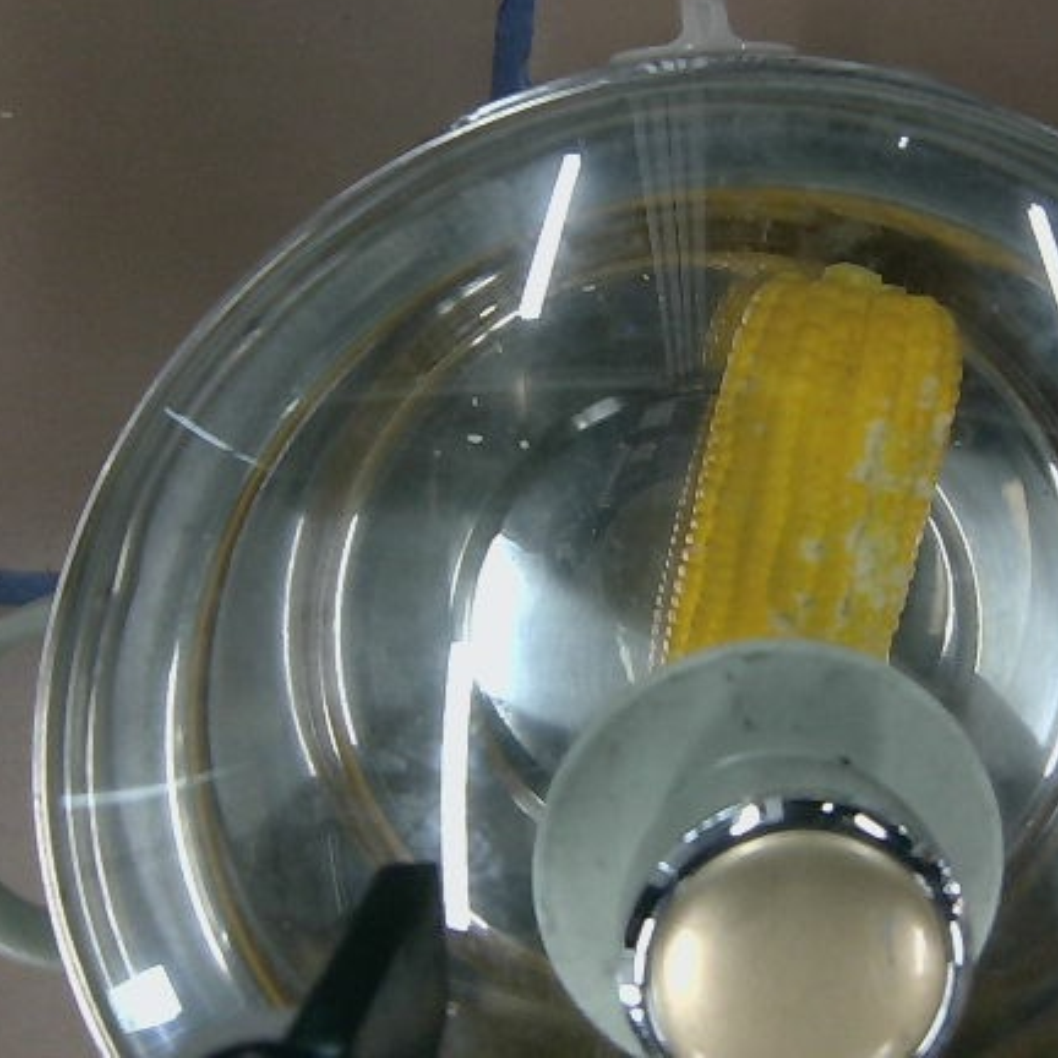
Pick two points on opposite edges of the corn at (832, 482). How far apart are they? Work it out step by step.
Physical size: about 5.0 cm
Edge pixels: (702, 448), (927, 507)
Size in pixels = sqrt((927 - 702)^2 + (507 - 448)^2) = 233 px
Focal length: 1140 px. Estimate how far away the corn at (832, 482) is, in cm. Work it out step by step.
Depth = focal length * physical size / size in pixels = 1140 * 5.0 / 233 = 24.5 cm
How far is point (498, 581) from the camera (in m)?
0.287
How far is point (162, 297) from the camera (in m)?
0.313
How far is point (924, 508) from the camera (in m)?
0.243
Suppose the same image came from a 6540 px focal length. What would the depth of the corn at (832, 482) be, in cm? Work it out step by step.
Depth = focal length * physical size / size in pixels = 6540 * 5.0 / 233 = 140.3 cm
